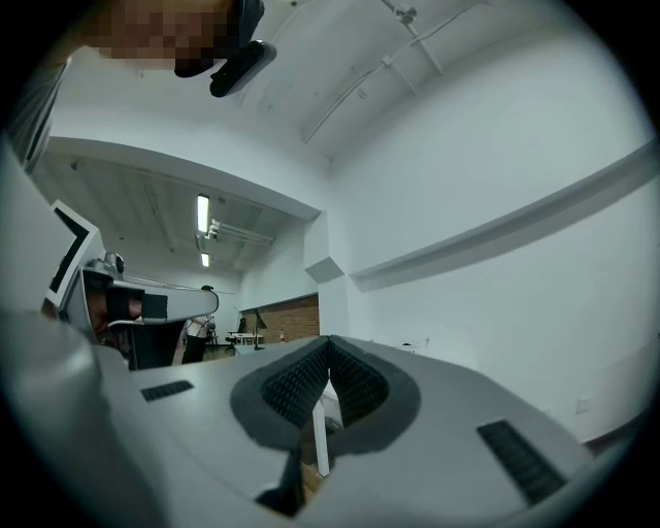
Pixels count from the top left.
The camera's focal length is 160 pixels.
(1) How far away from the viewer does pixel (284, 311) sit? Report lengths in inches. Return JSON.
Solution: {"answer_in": 98.0}
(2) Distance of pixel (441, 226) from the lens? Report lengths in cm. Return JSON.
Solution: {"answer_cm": 73.5}
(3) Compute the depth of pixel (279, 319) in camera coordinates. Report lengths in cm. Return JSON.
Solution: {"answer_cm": 257.0}
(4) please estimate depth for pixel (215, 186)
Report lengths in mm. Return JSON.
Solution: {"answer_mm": 1032}
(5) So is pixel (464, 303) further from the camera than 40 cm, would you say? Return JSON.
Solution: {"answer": true}
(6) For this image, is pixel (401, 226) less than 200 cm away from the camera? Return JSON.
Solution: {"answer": true}
